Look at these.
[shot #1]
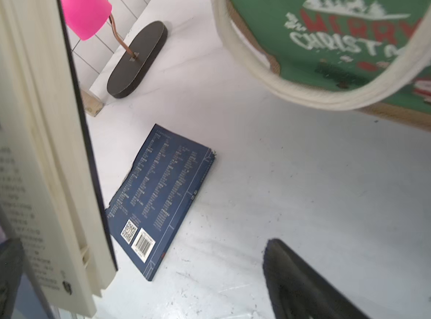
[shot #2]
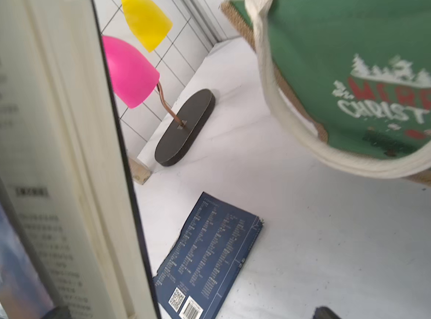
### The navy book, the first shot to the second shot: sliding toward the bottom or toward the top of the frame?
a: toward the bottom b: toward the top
a: toward the bottom

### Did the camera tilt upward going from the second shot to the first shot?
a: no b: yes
a: no

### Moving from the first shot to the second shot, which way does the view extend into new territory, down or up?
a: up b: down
a: up

